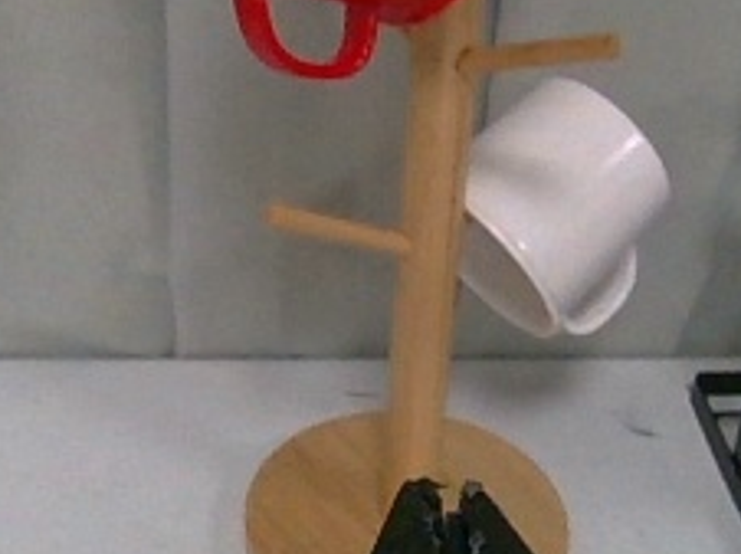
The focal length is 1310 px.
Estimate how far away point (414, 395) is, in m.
0.467
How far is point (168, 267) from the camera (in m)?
0.569
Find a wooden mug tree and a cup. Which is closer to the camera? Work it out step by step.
Wooden mug tree: pixel (322, 490), depth: about 52.2 cm
Cup: pixel (565, 178), depth: about 44.5 cm
Comparison: 44.5 < 52.2
Answer: cup
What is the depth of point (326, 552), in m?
0.495
